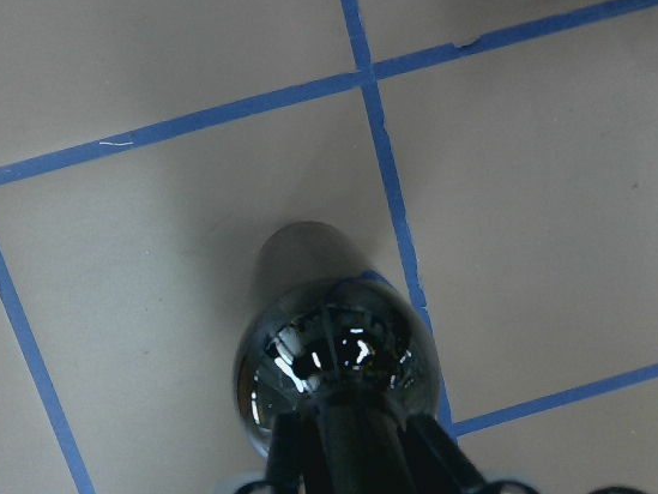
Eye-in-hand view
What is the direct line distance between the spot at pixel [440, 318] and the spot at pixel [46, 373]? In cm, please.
25.1 centimeters
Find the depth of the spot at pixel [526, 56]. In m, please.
0.335 meters
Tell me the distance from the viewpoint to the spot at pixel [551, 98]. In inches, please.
13.5 inches
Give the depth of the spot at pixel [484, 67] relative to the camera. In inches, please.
13.1 inches
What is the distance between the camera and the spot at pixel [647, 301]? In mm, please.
375 millimeters
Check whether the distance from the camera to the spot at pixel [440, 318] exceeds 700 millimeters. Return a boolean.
False
